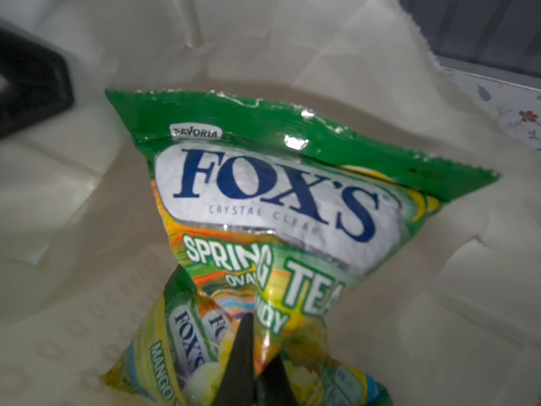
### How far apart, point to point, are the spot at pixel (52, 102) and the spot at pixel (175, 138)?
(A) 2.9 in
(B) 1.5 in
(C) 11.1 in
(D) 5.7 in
B

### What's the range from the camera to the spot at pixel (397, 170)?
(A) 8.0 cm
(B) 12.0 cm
A

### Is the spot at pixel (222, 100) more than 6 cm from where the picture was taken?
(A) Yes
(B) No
A

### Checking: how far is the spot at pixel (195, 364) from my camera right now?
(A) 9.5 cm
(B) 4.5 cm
A

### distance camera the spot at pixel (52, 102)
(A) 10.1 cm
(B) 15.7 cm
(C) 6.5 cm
C

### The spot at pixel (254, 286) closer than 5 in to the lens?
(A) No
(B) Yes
B

